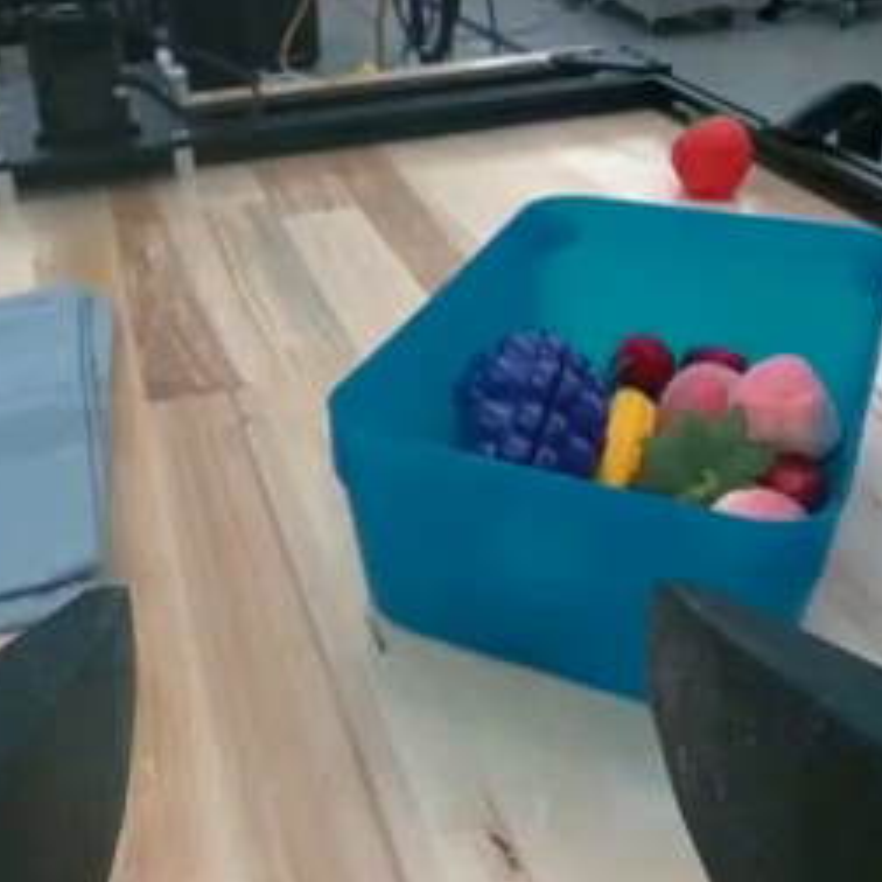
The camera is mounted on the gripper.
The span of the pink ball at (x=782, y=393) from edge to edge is 2.6 centimeters.
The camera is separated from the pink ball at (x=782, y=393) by 33.8 centimeters.
